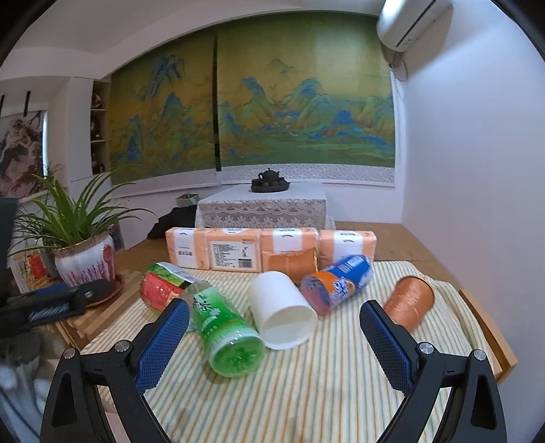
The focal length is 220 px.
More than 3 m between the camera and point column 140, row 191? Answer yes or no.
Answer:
no
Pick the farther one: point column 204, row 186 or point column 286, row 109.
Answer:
Point column 204, row 186 is more distant.
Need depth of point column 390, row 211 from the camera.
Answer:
Point column 390, row 211 sits about 1.68 m away.
